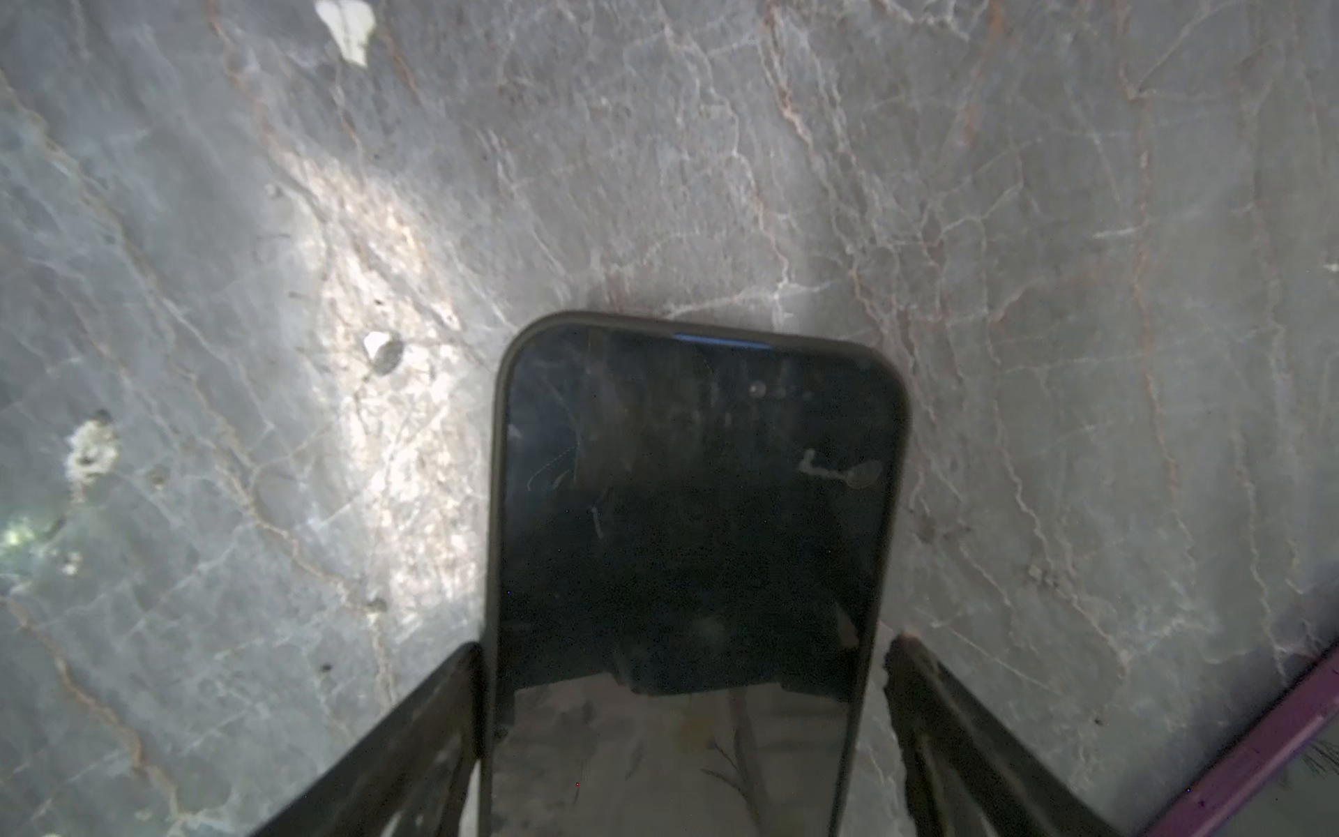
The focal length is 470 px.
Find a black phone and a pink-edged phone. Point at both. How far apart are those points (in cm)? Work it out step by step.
Black phone: pixel (699, 455), depth ≈ 9.1 cm
Pink-edged phone: pixel (1234, 792), depth ≈ 11.6 cm
Difference in the image plane ≈ 15.5 cm
Depth difference = 11.6 - 9.1 = 2.5 cm
Straight-line distance = √(difference in the image plane² + depth difference²) = √(15.5² + 2.5²) = 15.7 cm
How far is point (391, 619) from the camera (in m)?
0.094
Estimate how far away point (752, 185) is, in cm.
9.0
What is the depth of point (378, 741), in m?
0.069
